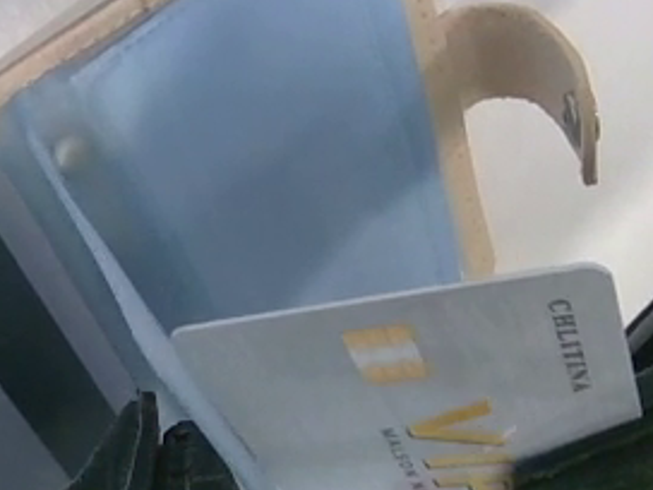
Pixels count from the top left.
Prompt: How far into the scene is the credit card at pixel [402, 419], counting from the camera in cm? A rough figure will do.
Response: 13cm

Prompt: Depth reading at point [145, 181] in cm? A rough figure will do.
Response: 15cm

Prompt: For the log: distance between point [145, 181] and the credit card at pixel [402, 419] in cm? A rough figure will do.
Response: 5cm

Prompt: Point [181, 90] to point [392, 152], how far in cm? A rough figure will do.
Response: 5cm

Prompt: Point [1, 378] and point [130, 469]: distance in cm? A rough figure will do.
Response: 4cm

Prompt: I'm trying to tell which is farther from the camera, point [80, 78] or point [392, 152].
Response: Point [392, 152]

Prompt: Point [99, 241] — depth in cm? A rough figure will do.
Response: 14cm

